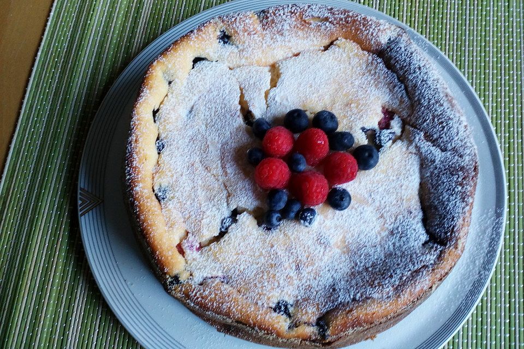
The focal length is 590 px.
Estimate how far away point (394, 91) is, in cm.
41.7
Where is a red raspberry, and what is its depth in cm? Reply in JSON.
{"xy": [309, 187], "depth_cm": 36.1}
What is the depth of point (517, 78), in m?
0.483
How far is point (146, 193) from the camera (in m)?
0.382
